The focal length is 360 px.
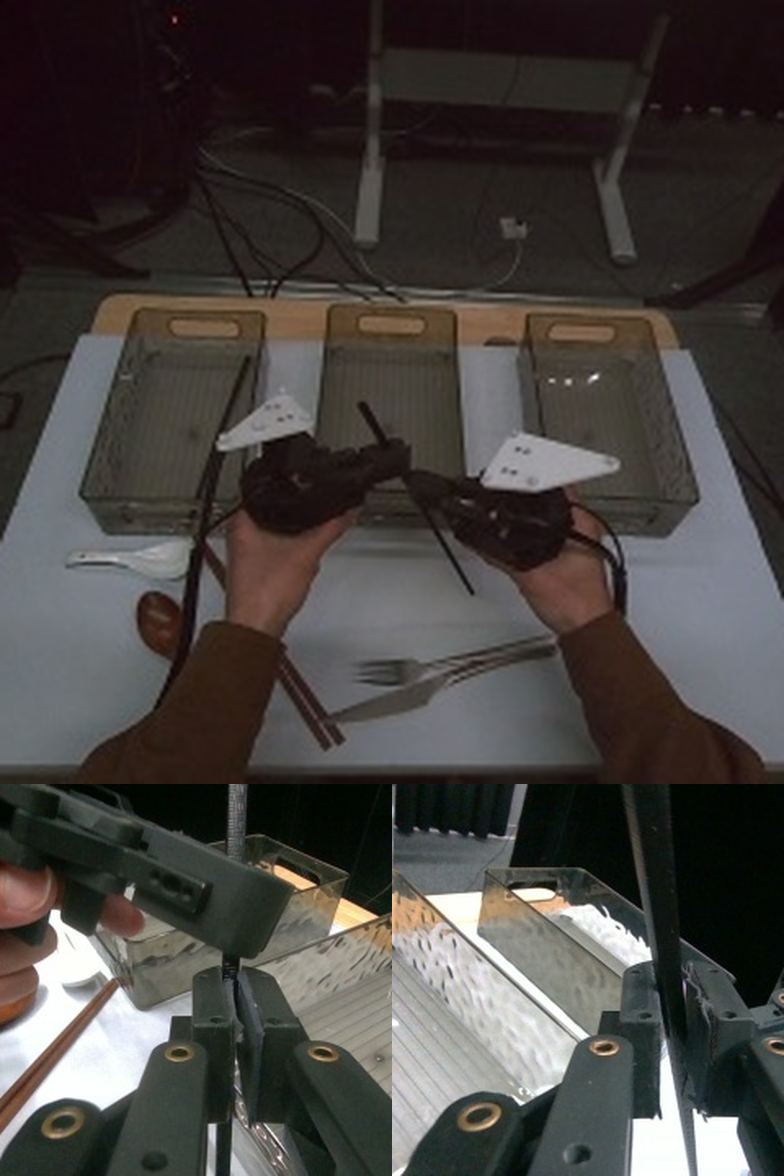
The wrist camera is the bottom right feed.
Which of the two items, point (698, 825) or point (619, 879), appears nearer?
point (698, 825)

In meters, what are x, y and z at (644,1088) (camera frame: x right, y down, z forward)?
(0.013, 0.024, 0.078)

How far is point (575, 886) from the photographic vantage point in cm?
49.1

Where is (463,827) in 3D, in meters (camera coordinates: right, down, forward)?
(-0.741, -0.919, 2.245)

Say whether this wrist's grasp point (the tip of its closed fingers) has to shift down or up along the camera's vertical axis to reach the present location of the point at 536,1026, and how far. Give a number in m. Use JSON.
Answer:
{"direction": "down", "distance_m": 0.024}

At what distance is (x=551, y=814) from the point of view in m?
1.380

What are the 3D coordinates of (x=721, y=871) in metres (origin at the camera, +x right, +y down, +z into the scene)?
(0.379, -0.311, 0.971)

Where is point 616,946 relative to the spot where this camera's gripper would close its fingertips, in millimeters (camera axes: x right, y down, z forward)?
(14, -53, 369)

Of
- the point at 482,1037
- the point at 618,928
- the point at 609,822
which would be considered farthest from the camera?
the point at 609,822

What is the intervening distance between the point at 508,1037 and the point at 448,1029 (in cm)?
5.8

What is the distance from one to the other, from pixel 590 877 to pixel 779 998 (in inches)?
14.89

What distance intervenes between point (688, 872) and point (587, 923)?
0.668 m

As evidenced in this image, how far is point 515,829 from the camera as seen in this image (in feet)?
8.605

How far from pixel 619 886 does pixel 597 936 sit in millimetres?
852

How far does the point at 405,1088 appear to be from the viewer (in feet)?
0.828

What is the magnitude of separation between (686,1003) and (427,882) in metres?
1.847

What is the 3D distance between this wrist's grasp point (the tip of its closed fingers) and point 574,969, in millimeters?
230

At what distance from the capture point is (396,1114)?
237mm

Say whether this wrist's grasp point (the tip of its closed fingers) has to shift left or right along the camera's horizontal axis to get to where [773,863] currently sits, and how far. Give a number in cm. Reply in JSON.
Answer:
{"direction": "right", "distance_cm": 45.6}

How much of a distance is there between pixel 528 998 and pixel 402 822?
7.142ft

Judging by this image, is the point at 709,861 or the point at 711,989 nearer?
the point at 711,989

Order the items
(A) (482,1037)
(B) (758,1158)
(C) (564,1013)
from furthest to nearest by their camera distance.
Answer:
(C) (564,1013), (A) (482,1037), (B) (758,1158)

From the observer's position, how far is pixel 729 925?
97.9 cm

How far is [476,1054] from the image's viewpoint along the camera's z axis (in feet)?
0.951

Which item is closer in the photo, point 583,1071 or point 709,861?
point 583,1071

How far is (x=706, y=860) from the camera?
3.277 ft

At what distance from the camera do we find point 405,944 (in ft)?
1.122
